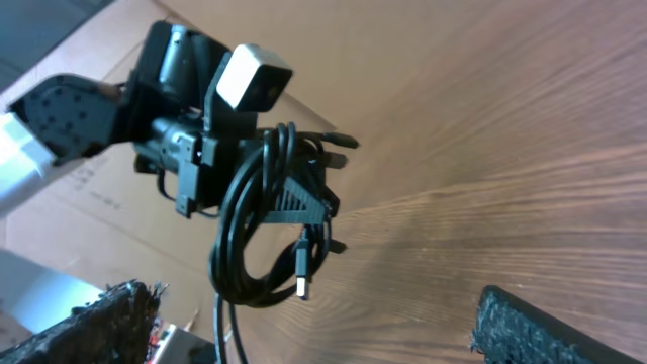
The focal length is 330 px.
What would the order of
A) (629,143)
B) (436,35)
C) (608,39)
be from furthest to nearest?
(436,35)
(608,39)
(629,143)

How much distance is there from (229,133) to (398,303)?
25.9 centimetres

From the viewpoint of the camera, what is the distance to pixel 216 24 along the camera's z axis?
0.952m

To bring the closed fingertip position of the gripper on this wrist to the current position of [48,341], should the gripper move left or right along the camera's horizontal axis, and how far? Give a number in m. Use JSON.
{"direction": "left", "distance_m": 0.050}

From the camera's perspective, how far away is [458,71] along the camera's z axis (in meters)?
0.548

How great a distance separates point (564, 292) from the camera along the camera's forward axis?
221mm

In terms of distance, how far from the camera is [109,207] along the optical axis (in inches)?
34.08

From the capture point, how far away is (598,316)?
19.7 cm

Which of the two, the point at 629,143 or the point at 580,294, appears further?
the point at 629,143

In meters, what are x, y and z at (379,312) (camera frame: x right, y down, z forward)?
(0.069, 0.155, 0.382)

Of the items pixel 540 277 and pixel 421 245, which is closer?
pixel 540 277

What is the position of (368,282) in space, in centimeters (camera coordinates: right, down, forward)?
(6.4, 13.7, 43.8)

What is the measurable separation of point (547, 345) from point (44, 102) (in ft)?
1.113

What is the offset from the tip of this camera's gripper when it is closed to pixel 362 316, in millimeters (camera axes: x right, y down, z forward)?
(52, 136, 314)

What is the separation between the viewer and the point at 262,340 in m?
0.661

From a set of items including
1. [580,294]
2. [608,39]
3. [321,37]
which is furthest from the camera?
[321,37]

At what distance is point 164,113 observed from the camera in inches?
11.39

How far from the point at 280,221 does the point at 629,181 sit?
9.53 inches

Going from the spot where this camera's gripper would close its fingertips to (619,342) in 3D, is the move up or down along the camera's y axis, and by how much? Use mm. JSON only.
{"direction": "down", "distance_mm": 56}

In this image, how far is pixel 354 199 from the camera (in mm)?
642

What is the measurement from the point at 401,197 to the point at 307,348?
0.866 feet

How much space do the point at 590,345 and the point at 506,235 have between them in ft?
0.821

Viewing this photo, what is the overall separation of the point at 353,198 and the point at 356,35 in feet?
1.246

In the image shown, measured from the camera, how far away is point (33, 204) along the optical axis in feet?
2.623

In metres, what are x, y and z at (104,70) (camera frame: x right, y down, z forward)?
(-0.573, -0.292, 0.862)

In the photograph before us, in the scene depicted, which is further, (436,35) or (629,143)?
(436,35)

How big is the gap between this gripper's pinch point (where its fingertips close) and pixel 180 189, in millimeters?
177
